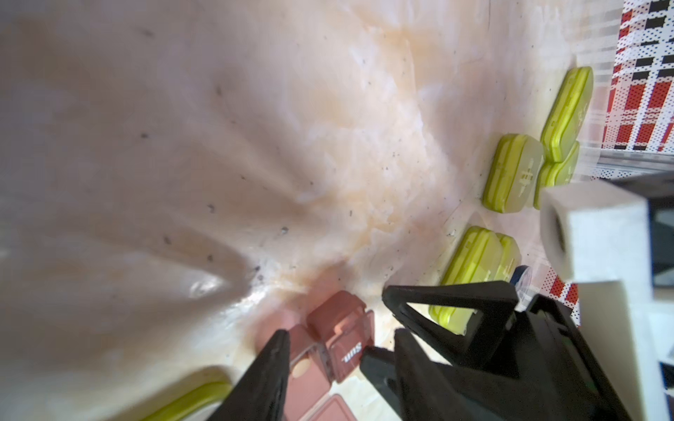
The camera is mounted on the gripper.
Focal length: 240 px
Question: Compare the depth of point [572, 387] and point [144, 81]. Which is farther?
Answer: point [572, 387]

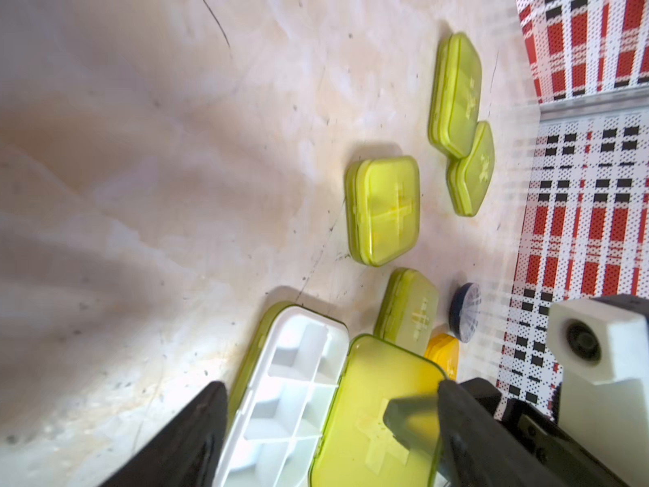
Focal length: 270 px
Question: Compare the depth of point [348, 437] and point [66, 157]. Which is farther?
Answer: point [348, 437]

